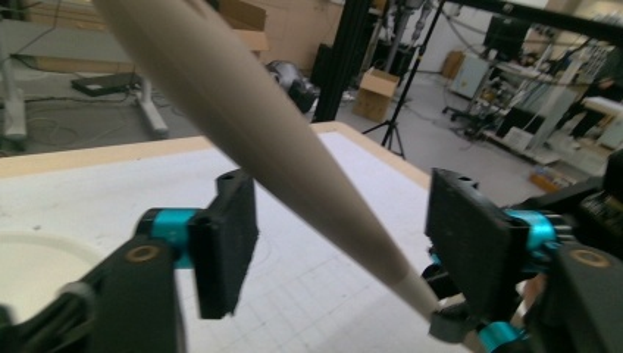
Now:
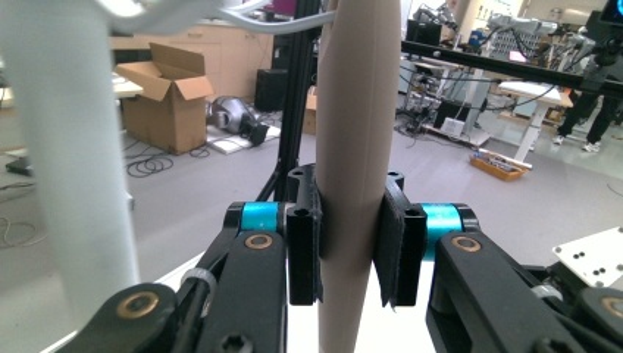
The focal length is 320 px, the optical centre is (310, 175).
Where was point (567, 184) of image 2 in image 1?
out of view
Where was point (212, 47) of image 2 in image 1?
[278, 11]
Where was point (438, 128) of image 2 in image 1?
[501, 137]
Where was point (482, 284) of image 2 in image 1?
on the gripper
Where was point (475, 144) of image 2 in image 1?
[540, 162]
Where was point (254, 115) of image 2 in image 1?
[306, 84]
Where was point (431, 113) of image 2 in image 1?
[496, 121]
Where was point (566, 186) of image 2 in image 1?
out of view
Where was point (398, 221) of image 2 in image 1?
on the gripper
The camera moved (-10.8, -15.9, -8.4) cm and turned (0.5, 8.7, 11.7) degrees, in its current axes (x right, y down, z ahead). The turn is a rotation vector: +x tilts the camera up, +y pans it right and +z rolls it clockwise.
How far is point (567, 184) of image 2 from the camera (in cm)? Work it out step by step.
Same point in image 1: out of view, so can't triangulate
Estimated depth ≈ 287.2 cm
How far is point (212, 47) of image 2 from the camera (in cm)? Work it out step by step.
Same point in image 1: (278, 11)
Lens distortion: small
With the camera's turn undone = (278, 11) rotated by (-0.5, -8.7, -11.7) degrees = (195, 24)
Parallax in y = 24 − 47 = -23 px
Pixels from centre = 24 − 175 = -151 px
Depth = (focal length × move down − pixels from centre × move ahead) / parallax = (320 × (-15.9) − (-151) × (-8.4)) / (-23) = (-5088 − 1268.4) / (-23) = -6356.4 / (-23) = 276.4 cm
